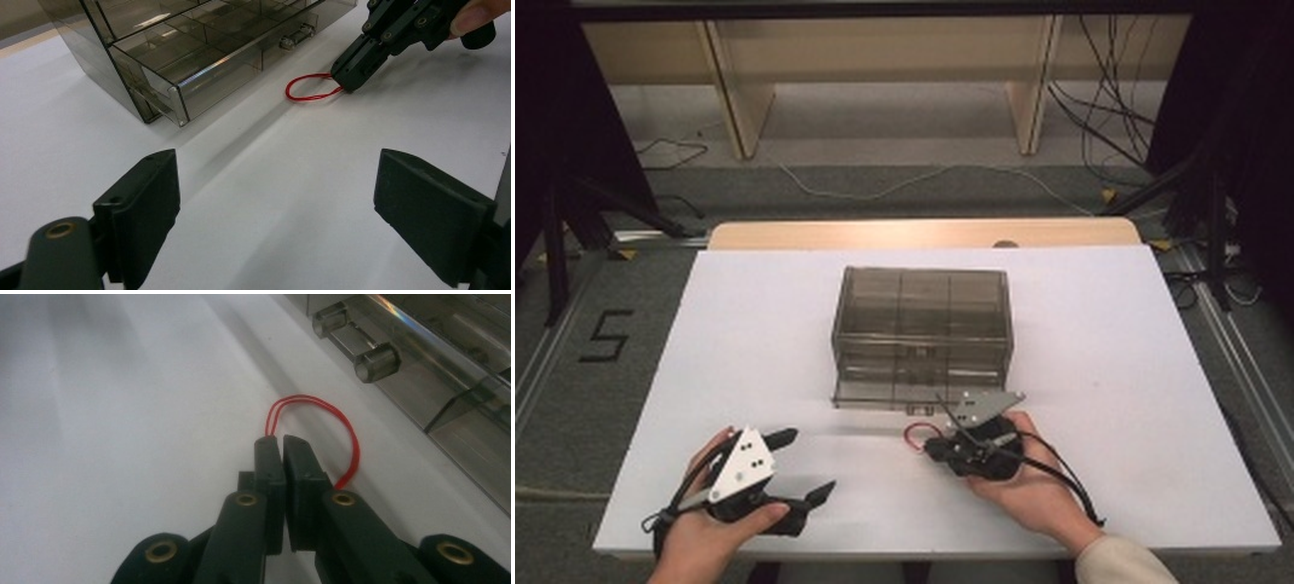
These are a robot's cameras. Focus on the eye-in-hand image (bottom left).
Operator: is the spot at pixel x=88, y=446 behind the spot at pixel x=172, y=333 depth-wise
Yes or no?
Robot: No
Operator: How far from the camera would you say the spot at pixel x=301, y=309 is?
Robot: 18.2 centimetres
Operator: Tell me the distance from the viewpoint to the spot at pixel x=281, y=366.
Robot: 15.6 centimetres
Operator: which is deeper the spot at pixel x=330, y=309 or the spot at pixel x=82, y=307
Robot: The spot at pixel x=82, y=307
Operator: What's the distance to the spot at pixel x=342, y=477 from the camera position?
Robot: 11.8 centimetres
